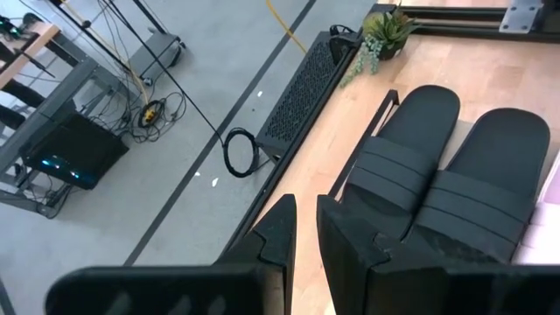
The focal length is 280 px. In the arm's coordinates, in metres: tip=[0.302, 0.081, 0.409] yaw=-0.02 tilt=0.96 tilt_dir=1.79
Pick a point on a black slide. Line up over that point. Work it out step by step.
Black slide: at (395, 166)
Spot straight below the gripper: (377, 307)
Offset right in the image ≈ 0.056 m
Offset up in the image ≈ 0.127 m
Image right, in the arm's axes = (cos(yaw), sin(yaw)) = (cos(-0.02), sin(-0.02)) = (1.000, -0.020)
Image up, in the arm's axes = (-sin(yaw), cos(yaw)) = (0.020, 1.000)
Move = offset right × image right + offset up × image up = 0.056 × (1.000, -0.020) + 0.127 × (0.020, 1.000) = (0.059, 0.126) m
Target = tip + move = (0.302, 0.081) + (0.059, 0.126) = (0.361, 0.207) m
Length of the move = √(0.059² + 0.126²) = 0.139 m
Lined up before moving (within 0.02 m)? 0.139 ≥ 0.02, so no
